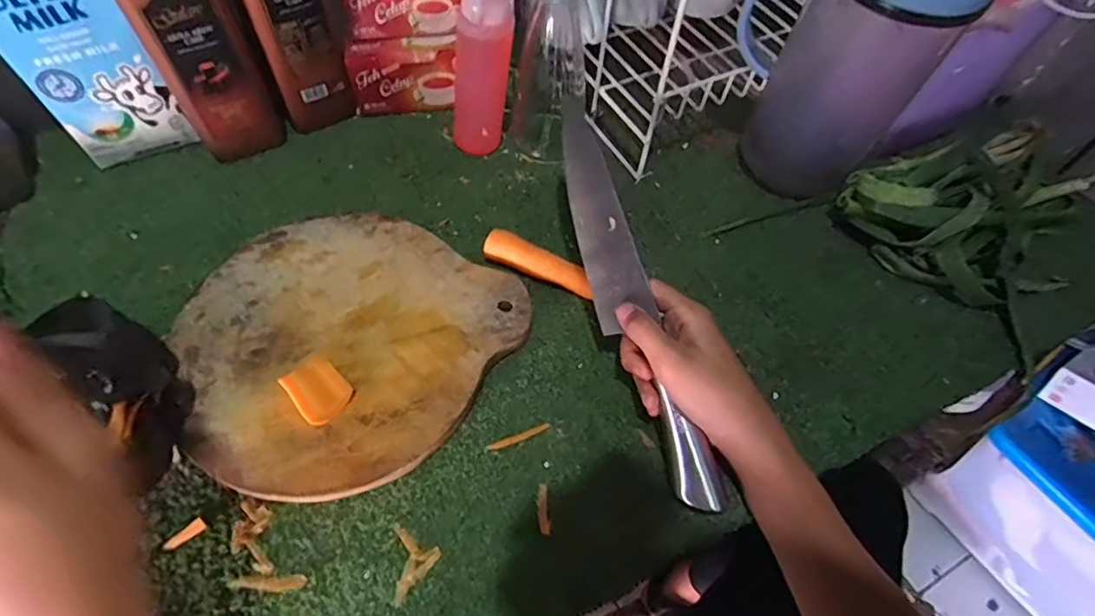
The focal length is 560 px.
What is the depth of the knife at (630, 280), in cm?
41.3
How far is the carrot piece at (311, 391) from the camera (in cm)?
39.7
